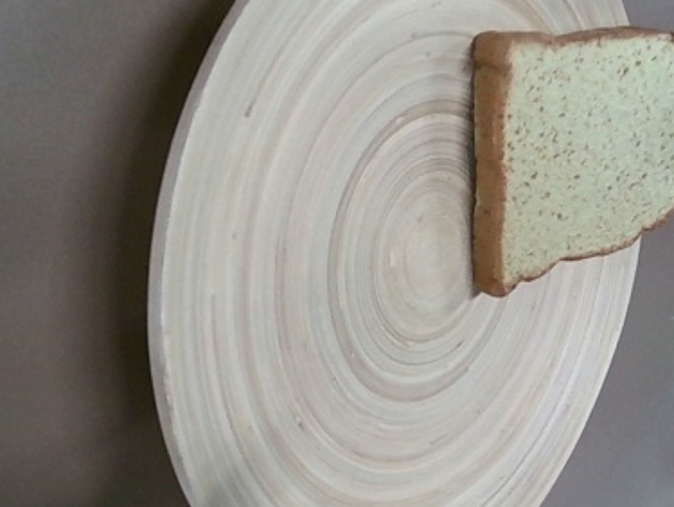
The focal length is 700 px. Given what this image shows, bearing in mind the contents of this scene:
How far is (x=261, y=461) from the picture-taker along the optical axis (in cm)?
23.0

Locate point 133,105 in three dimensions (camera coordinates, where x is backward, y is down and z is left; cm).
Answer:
(-20.5, -4.2, 5.7)

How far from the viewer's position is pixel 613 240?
0.35 metres

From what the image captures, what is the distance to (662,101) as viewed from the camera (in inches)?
13.03

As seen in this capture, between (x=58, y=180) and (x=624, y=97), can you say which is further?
(x=624, y=97)

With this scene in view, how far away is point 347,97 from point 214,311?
0.293 ft

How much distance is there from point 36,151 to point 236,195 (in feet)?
0.17

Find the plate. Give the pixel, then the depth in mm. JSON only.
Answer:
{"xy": [353, 302], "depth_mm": 270}

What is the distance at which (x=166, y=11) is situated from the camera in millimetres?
208

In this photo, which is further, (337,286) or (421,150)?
(421,150)

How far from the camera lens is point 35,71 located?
184mm

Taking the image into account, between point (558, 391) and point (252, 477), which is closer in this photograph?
point (252, 477)

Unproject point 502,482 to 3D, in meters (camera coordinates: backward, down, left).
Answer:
(-0.341, 0.116, -0.084)

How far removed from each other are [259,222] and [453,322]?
13.4cm

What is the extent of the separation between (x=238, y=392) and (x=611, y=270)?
9.75 inches

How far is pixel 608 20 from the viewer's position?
12.76 inches

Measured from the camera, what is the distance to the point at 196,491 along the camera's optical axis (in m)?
0.20

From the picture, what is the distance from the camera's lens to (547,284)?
0.36 m
